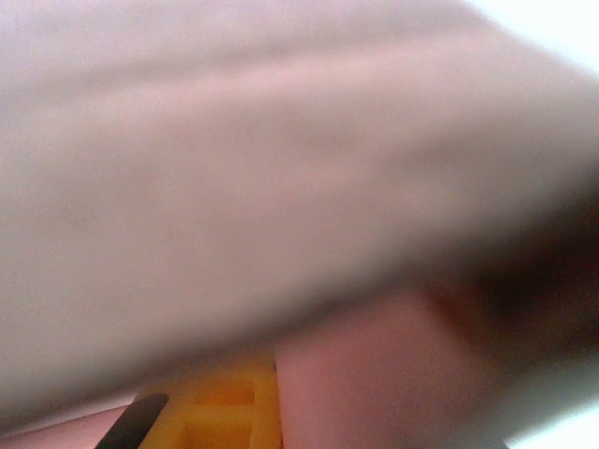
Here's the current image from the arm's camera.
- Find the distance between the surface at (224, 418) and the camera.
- I'd say 5.9 centimeters.
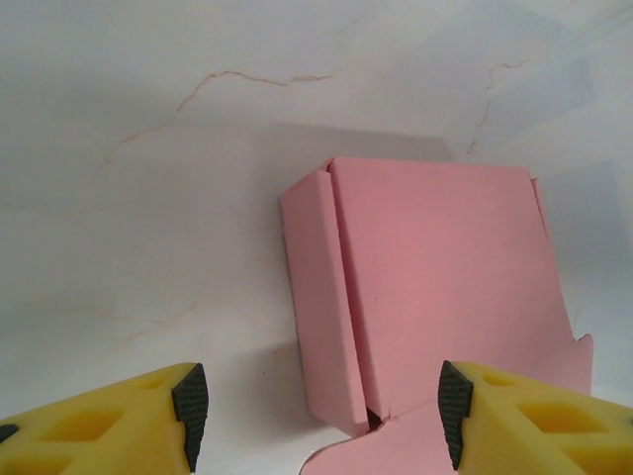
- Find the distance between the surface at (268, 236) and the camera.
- I'd say 17.9 centimeters.
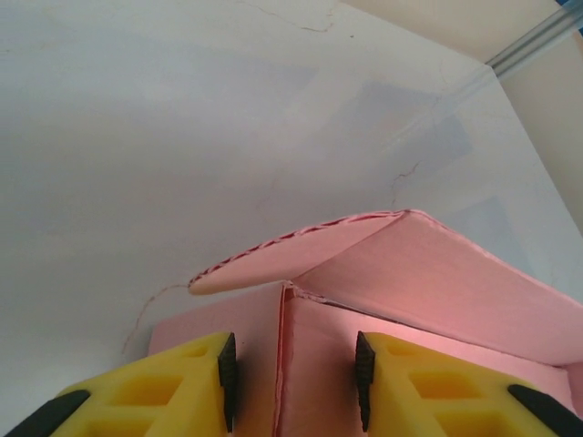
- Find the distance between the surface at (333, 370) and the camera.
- I'd say 9.1 centimeters.
